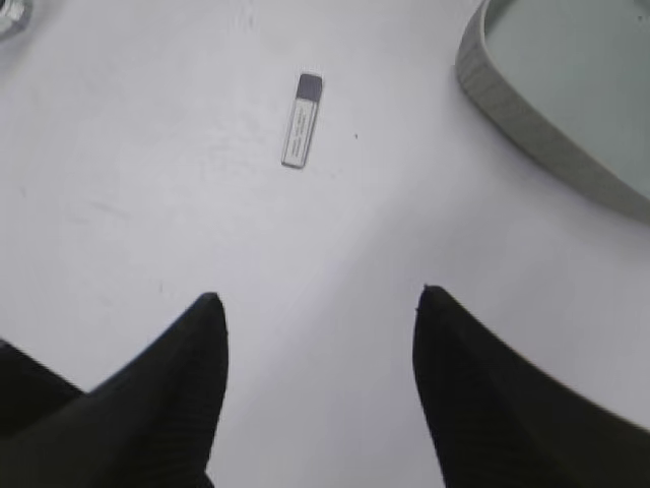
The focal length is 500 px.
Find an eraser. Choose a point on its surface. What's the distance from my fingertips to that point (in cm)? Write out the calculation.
Where the fingertips would meet: at (321, 330), depth ≈ 12.1 cm
Eraser: at (303, 119), depth ≈ 33.2 cm
Forward = object depth − fingertip depth = 33.2 − 12.1 = 21.1 cm
Right of the fingertips ≈ -1.5 cm
Down from the fingertips ≈ -9.6 cm
Total distance = √(forward² + right² + down²) = √(21.1² + (-1.5)² + (-9.6)²) = 23.2 cm
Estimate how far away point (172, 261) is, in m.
0.35
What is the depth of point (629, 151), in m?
0.35
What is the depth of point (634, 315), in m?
0.36
